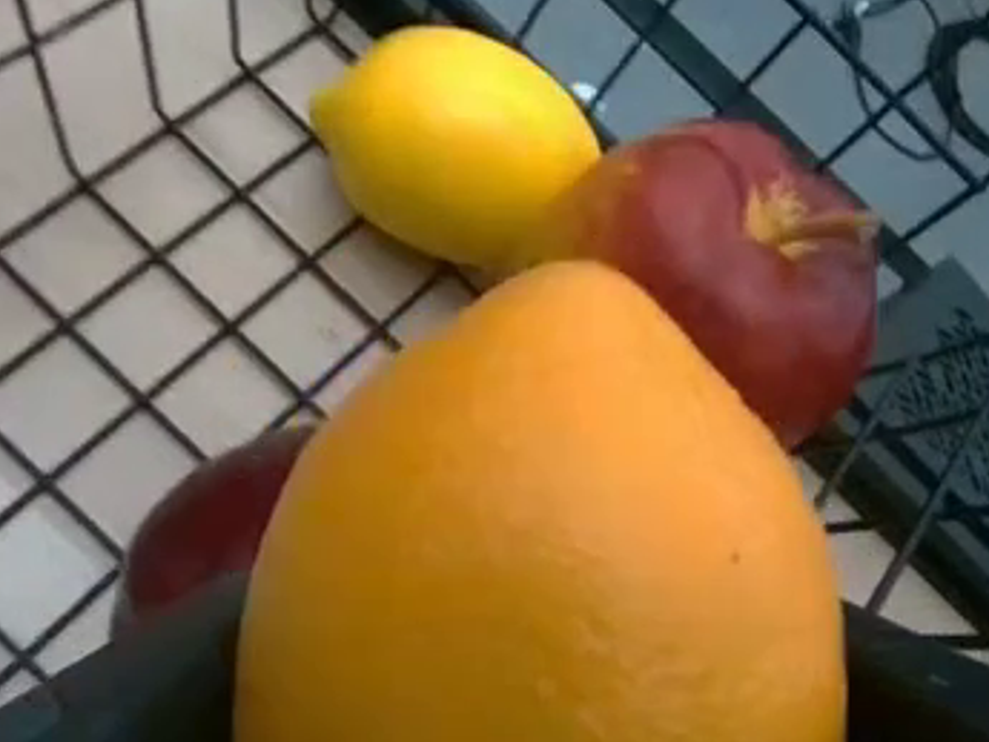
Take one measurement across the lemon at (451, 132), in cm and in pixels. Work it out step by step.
True size ≈ 5.2 cm
Opposite edges: (368, 219), (523, 58)
Apparent size = √((523 − 368)² + (219 − 58)²) = 223 px
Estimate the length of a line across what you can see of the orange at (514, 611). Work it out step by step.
True size ≈ 5.0 cm
Opposite edges: (247, 611), (838, 611)
Apparent size = 838 − 247 = 591 px
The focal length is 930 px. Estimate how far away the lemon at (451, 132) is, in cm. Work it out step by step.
Distance = focal length × true size / apparent size = 930 × 5.2 / 223 = 21.7 cm
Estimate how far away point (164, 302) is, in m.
0.225
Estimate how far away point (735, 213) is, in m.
0.179
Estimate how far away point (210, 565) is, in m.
0.156
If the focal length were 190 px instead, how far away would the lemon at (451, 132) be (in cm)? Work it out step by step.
Distance = focal length × true size / apparent size = 190 × 5.2 / 223 = 4.4 cm
